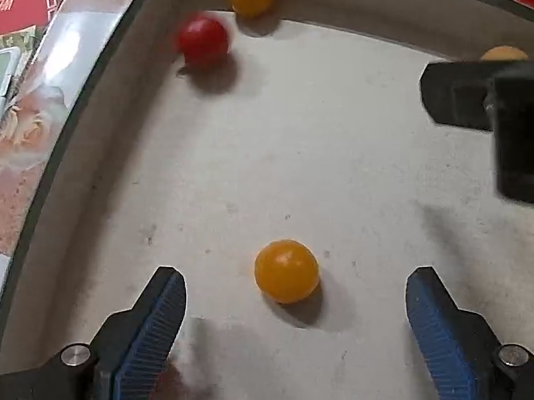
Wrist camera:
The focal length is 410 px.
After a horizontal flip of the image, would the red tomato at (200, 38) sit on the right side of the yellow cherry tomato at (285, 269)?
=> yes
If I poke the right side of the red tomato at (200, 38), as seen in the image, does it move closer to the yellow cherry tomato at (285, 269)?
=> no
